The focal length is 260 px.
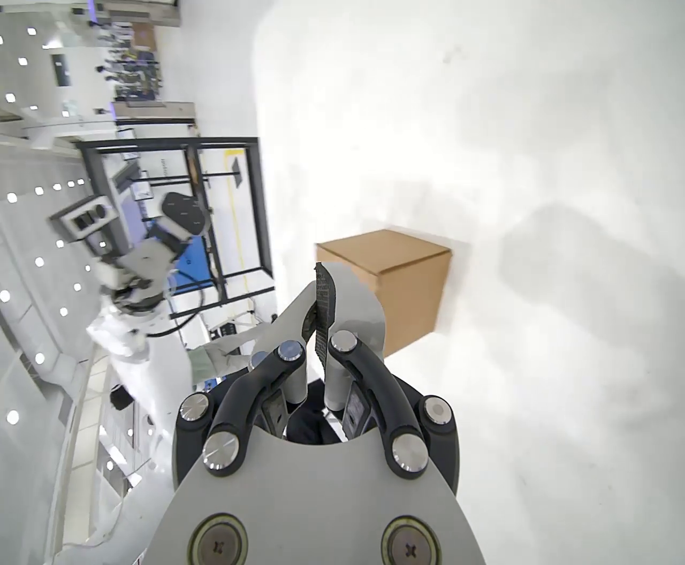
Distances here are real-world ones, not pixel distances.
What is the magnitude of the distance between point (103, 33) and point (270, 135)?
17.443 ft

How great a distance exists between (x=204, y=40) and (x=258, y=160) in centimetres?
205.8

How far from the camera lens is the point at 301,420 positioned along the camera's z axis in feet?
3.676

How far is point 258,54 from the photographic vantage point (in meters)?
0.396

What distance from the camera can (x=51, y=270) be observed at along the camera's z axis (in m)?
4.165

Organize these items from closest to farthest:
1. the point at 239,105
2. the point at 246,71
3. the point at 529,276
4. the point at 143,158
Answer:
the point at 529,276 < the point at 246,71 < the point at 239,105 < the point at 143,158

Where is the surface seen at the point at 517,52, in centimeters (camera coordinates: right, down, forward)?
(10.9, -12.5, 13.3)

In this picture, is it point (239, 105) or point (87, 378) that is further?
point (87, 378)

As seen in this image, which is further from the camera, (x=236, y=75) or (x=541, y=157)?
(x=236, y=75)

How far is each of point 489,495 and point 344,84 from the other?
0.433m

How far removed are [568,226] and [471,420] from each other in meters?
0.187

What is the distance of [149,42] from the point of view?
355.0 cm

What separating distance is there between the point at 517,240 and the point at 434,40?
0.153 metres

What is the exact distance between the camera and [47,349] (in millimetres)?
3798

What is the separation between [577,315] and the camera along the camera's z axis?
0.139 metres

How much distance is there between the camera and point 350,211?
0.997 ft

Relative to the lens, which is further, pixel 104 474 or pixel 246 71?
pixel 104 474

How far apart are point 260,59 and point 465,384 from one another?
0.526 m

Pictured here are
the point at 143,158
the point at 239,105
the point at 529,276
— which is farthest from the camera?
the point at 143,158

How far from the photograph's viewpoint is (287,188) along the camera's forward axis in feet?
1.390

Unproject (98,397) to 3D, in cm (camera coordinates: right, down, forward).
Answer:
(-385.6, 215.4, 407.0)

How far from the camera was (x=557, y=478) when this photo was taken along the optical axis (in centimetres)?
16.3

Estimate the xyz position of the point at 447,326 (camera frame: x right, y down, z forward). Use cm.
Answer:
(10.6, 5.1, 22.4)
